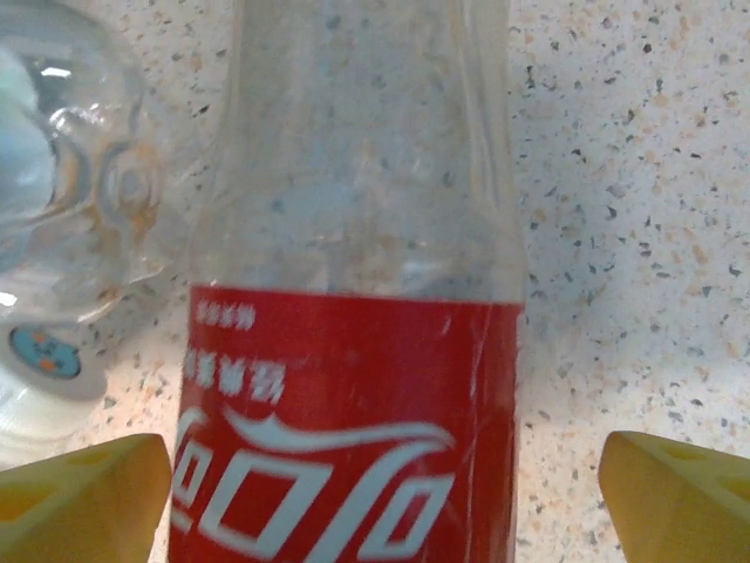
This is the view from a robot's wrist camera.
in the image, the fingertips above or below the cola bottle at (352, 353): Below
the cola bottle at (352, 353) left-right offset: Left: 0.4 centimetres
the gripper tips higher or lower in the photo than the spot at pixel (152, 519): Higher
